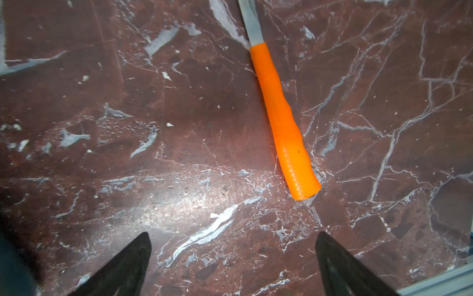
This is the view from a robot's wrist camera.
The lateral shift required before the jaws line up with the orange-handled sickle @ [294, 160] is 58 millimeters to the right.
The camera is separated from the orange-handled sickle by 159 millimeters.
